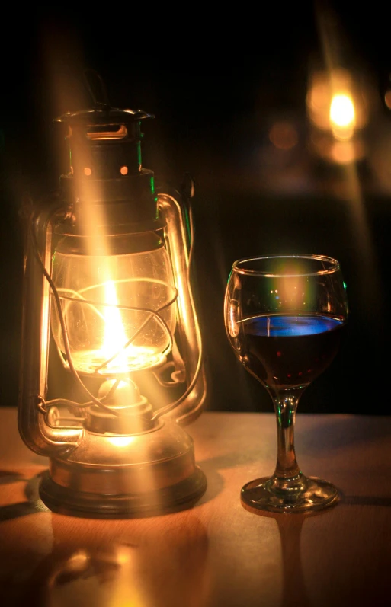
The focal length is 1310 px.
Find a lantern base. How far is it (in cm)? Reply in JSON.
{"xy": [124, 475], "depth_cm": 79.9}
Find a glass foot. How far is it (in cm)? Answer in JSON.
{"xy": [290, 494], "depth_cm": 79.7}
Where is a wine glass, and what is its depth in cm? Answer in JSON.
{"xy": [286, 357], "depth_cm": 76.4}
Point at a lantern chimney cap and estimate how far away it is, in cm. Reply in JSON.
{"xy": [103, 116], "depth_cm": 79.0}
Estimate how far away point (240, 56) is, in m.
0.962
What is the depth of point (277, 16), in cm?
95.0
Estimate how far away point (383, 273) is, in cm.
99.2
